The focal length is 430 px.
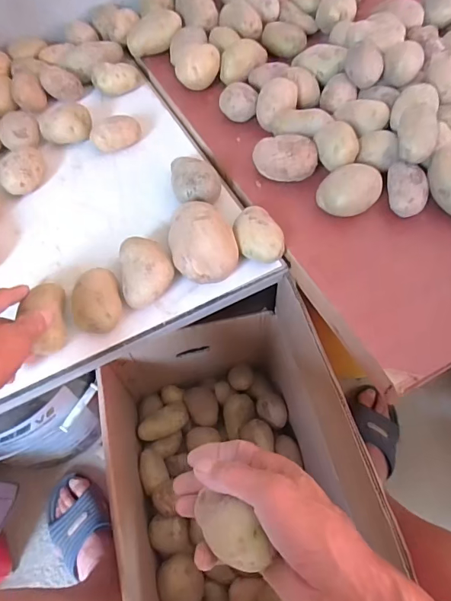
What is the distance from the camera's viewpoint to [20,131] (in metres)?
0.59

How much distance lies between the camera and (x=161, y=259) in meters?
0.47

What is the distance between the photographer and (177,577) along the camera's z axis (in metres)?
0.61

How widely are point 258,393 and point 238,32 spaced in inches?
23.05

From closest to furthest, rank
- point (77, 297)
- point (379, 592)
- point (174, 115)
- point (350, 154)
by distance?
point (379, 592) → point (77, 297) → point (350, 154) → point (174, 115)

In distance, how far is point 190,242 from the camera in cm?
45.9

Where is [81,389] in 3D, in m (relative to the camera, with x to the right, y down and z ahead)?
(-0.220, 0.136, 0.655)

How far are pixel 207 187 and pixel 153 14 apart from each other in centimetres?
37.2

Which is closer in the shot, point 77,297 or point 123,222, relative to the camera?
point 77,297

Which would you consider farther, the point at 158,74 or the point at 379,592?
the point at 158,74

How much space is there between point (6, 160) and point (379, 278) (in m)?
0.49

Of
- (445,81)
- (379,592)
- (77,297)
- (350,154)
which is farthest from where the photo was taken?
(445,81)

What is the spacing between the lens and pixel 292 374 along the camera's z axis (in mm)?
636

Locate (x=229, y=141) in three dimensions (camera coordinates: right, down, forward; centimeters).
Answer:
(0.6, -22.2, 60.2)

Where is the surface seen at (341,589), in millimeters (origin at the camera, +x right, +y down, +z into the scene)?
(70, 173, 257)

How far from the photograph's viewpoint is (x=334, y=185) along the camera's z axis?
0.50m

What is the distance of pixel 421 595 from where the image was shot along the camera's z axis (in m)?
0.26

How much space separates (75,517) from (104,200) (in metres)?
0.51

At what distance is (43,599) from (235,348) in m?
0.41

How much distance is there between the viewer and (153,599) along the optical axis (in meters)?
0.56

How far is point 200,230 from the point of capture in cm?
46.4

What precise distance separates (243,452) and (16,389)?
0.816 ft

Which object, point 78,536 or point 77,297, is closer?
point 77,297
